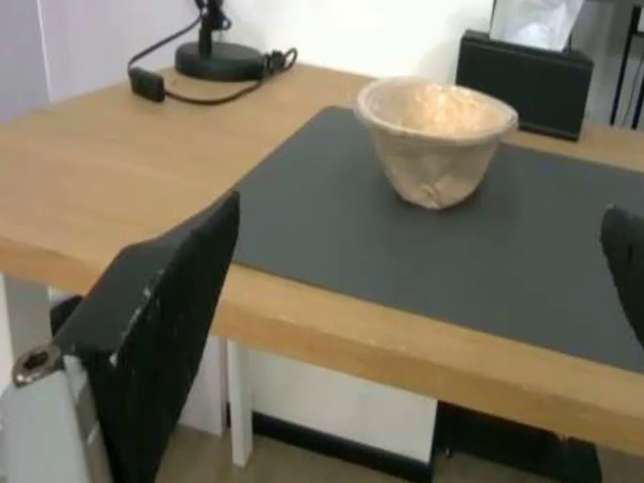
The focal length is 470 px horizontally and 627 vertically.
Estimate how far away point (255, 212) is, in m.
0.417
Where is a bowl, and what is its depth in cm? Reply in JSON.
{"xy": [434, 136], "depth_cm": 38.6}
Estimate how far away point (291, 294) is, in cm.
33.5
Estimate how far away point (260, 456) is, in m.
1.284
